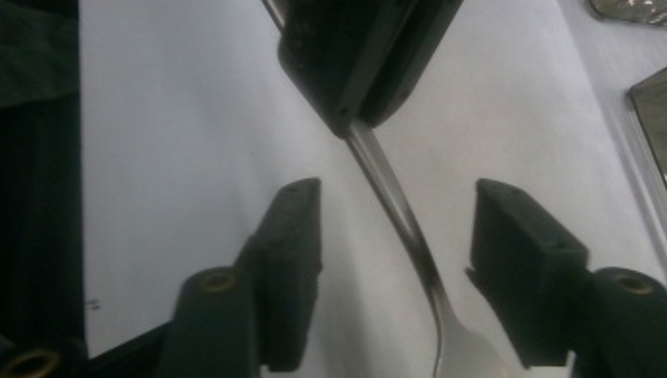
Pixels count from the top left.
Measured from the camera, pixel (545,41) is 8.5 inches away.
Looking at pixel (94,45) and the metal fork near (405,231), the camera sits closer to the metal fork near (405,231).
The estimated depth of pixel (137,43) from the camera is 5.5 inches.
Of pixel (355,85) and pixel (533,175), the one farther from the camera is pixel (533,175).
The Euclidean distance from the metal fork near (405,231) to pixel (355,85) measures 1.5 inches.
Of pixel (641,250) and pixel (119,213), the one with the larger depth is pixel (641,250).
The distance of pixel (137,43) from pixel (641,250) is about 9.1 inches.
